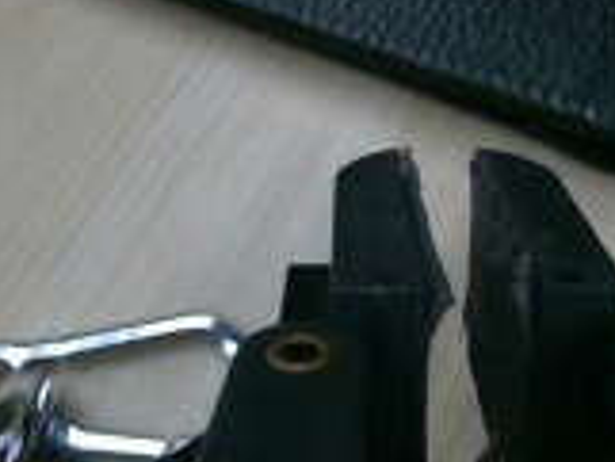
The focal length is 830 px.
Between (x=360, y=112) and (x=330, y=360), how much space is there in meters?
0.08

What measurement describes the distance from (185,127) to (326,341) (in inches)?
3.16

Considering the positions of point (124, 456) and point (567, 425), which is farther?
point (124, 456)

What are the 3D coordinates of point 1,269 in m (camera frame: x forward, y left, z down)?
(0.138, 0.049, 0.006)

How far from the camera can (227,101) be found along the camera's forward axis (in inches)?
5.67

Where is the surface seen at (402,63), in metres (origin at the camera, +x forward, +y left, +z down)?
(0.134, -0.016, -0.028)

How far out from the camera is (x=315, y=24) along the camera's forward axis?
13.6 cm

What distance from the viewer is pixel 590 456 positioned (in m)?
0.07

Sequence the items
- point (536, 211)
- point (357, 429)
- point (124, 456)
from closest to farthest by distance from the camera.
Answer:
point (357, 429), point (536, 211), point (124, 456)

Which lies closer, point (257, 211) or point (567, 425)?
point (567, 425)

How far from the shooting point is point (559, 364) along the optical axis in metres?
0.07

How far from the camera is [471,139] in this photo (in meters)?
0.14

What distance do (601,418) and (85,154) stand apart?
0.324ft

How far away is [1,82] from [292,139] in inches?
2.06

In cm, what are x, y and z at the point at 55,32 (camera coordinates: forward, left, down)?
(15.0, 4.5, -3.6)

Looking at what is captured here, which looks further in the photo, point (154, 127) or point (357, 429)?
point (154, 127)

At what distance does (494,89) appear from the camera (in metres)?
0.13

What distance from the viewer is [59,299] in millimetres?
136

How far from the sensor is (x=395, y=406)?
0.247 ft

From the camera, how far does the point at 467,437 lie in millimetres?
115

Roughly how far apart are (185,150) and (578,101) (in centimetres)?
6.6

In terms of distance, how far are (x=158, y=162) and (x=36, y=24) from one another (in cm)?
3.6

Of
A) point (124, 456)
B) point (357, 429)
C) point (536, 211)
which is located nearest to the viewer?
point (357, 429)
